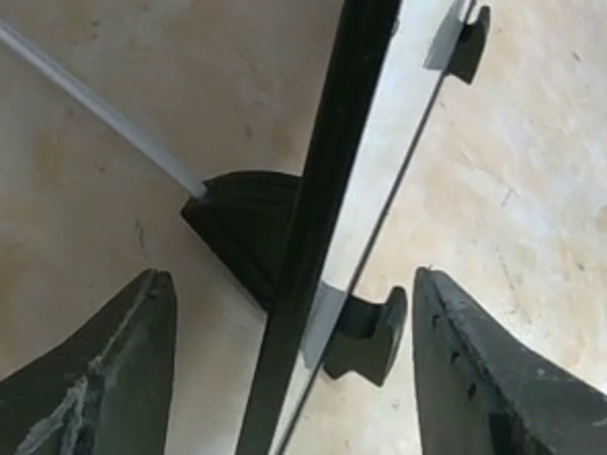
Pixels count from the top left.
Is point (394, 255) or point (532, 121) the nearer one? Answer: Point (394, 255).
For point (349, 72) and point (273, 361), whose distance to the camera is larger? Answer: Point (273, 361).
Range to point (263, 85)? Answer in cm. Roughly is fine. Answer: About 29 centimetres.
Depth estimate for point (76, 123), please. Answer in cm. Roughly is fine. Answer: About 23 centimetres.
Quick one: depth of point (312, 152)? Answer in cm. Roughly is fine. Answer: About 10 centimetres.
